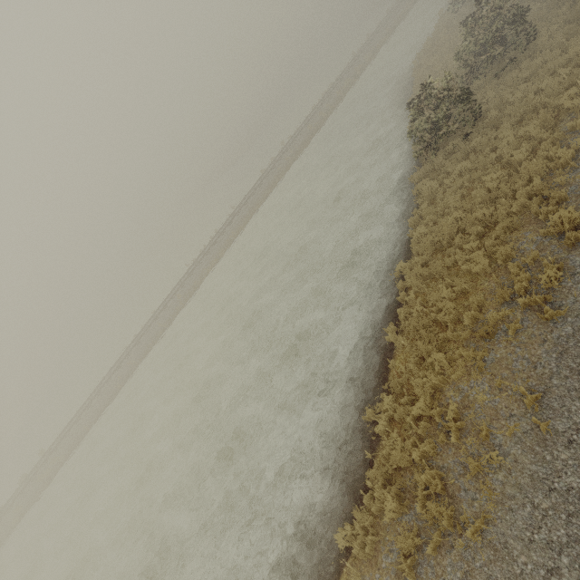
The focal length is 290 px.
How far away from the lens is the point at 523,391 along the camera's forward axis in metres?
6.52

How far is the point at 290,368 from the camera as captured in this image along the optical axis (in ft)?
43.4

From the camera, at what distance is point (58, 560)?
17.5 m

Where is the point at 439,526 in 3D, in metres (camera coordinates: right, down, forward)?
(3.22, 5.12, 6.27)

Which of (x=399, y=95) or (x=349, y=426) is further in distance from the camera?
(x=399, y=95)

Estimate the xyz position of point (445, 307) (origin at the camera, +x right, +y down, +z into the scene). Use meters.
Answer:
(4.72, 0.54, 8.81)

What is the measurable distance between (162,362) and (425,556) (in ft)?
76.5

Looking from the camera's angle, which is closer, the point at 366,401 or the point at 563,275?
the point at 563,275

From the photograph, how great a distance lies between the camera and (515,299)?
313 inches

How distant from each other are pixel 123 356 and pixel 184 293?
30.0 feet

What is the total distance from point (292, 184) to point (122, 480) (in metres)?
26.9

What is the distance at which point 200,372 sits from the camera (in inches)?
749

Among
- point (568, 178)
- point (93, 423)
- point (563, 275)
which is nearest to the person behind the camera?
point (563, 275)

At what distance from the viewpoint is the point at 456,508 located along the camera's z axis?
6.25 m

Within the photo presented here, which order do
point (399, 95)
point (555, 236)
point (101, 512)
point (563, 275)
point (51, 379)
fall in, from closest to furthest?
point (563, 275) < point (555, 236) < point (101, 512) < point (399, 95) < point (51, 379)

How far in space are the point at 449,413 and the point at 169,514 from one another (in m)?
13.2

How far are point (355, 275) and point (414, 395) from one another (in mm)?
6592

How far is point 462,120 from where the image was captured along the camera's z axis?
43.7ft

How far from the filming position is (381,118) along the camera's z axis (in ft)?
74.8

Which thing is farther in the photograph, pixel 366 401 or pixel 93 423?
pixel 93 423

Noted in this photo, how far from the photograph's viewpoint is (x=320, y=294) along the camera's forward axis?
14961 millimetres

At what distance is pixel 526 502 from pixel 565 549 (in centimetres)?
73
